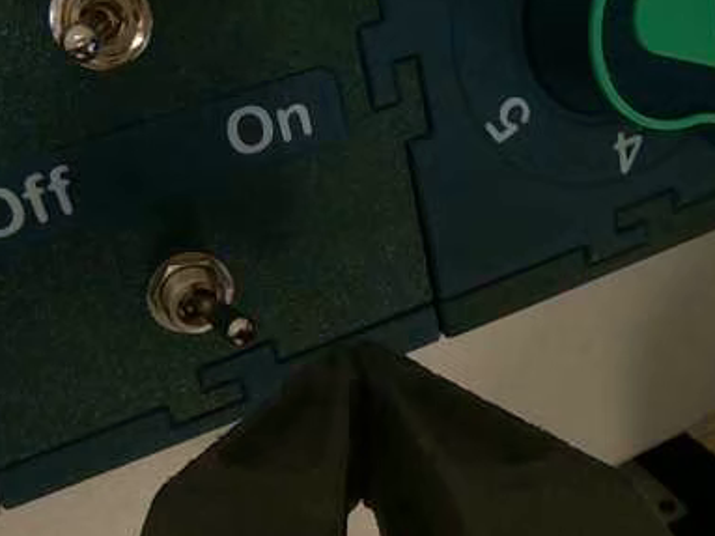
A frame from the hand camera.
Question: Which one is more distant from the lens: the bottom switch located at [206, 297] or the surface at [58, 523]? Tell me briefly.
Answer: The surface at [58, 523] sits farther back.

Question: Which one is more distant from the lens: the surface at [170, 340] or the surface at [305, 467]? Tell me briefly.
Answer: The surface at [170, 340] sits farther back.

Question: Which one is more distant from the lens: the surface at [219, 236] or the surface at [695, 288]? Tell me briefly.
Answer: The surface at [695, 288] sits farther back.

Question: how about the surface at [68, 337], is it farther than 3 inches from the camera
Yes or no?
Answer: yes

